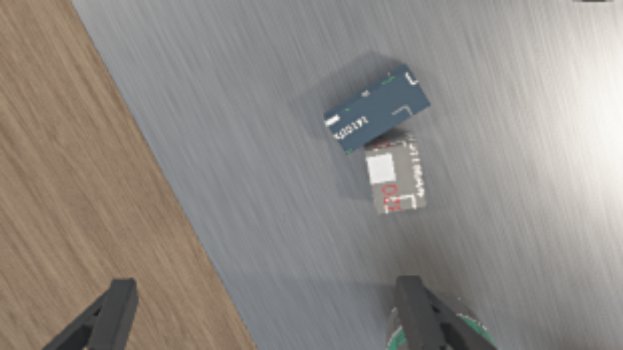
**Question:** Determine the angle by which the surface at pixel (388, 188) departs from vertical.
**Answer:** 90 deg

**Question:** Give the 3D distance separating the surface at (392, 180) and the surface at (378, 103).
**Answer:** 0.061 m

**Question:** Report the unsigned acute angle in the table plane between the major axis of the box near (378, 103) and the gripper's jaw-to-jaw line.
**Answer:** 34 deg

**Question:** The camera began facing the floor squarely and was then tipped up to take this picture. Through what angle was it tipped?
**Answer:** 24 deg

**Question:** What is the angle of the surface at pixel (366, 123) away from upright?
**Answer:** 90 deg

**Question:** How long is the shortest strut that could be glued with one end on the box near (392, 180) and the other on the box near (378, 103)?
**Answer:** 0.005 m

